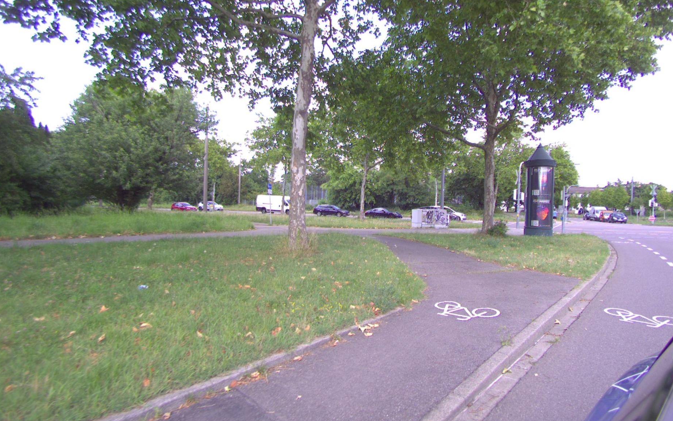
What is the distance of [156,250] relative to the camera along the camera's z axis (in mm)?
8707

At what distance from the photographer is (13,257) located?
710 cm

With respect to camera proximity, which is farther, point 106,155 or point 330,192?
point 330,192

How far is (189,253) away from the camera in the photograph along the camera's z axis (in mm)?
8662

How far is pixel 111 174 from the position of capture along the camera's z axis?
19.5 m

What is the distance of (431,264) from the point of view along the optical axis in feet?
28.5

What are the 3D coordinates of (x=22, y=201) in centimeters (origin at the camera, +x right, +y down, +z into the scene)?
(-1461, -39, 1668)

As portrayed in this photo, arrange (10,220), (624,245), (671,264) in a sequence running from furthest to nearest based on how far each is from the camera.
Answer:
(624,245)
(10,220)
(671,264)

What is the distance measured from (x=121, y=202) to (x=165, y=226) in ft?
30.2

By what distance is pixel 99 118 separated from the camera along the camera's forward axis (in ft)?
66.0

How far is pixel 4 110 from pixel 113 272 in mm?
15337

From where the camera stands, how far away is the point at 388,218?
35113 millimetres

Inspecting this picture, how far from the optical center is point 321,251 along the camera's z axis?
8.80 m

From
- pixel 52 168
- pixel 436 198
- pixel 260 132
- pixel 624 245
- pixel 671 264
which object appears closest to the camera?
pixel 671 264

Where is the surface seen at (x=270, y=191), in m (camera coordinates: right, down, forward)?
(-4.67, -1.27, 25.30)

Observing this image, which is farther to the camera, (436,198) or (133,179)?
(436,198)

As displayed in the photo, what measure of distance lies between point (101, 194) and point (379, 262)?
18.9 meters

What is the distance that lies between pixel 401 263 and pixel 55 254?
7869mm

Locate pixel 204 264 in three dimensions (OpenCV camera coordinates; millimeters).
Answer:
(-2676, 1044, 7291)

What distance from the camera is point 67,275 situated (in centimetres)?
568

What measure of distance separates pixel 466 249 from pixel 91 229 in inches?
512

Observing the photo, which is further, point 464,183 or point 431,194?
point 464,183

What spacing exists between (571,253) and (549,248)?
1.25 m
